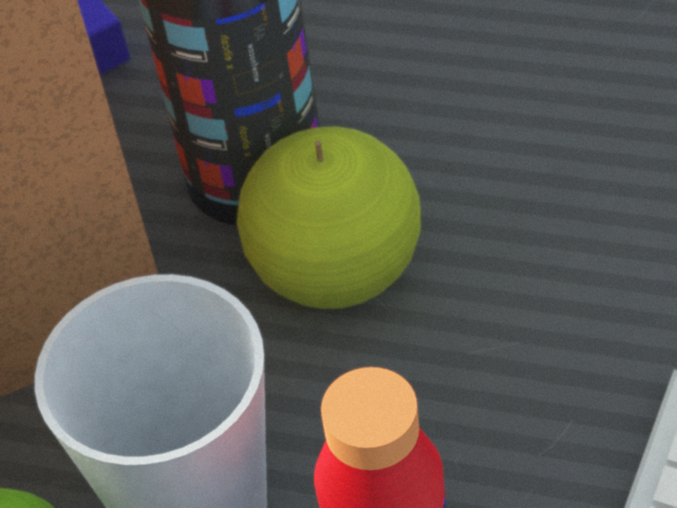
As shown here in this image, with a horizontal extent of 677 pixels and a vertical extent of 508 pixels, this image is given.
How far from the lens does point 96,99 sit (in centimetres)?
57.1

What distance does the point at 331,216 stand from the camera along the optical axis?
626mm

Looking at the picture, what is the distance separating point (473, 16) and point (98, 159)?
26.7 centimetres

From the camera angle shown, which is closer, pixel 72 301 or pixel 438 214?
pixel 72 301

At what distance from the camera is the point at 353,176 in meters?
0.632

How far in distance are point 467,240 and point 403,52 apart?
0.127 m

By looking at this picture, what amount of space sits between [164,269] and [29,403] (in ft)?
0.286

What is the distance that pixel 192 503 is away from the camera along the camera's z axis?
0.550 metres

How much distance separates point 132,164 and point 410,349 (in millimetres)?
175

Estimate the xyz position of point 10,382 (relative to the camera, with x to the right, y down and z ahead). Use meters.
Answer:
(-0.140, 0.054, 0.662)

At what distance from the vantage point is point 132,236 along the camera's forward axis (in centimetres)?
63.0

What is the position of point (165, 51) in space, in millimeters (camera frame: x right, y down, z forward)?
(-71, -84, 641)

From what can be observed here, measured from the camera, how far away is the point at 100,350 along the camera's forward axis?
57.8cm

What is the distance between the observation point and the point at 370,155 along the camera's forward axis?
642 millimetres

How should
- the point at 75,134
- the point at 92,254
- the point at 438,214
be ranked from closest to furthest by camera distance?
the point at 75,134 → the point at 92,254 → the point at 438,214

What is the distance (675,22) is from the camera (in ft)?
2.533

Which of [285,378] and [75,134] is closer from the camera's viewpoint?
[75,134]

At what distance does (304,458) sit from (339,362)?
0.049 meters

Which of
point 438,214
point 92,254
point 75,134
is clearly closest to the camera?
point 75,134

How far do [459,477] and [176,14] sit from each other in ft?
0.707

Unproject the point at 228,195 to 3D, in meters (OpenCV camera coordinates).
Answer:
(-0.049, -0.026, 0.699)

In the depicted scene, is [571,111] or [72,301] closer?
[72,301]

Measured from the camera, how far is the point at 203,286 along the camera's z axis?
0.564m
